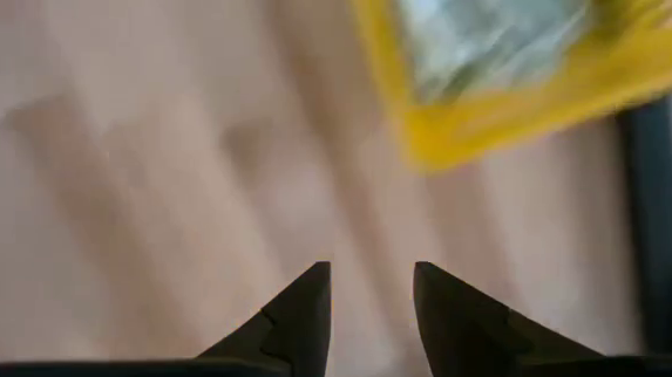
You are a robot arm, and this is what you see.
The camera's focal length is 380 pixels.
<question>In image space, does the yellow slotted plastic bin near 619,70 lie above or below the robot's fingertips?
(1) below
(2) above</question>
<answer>(2)</answer>
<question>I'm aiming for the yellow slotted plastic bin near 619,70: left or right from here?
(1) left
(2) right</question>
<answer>(2)</answer>
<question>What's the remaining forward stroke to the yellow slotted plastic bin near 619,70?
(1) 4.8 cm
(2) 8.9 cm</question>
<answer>(1)</answer>
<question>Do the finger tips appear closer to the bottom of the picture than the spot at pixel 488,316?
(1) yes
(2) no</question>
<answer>(2)</answer>
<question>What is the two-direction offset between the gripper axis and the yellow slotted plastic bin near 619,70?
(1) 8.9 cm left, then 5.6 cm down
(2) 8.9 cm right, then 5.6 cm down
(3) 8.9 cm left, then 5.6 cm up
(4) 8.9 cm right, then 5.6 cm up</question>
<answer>(4)</answer>
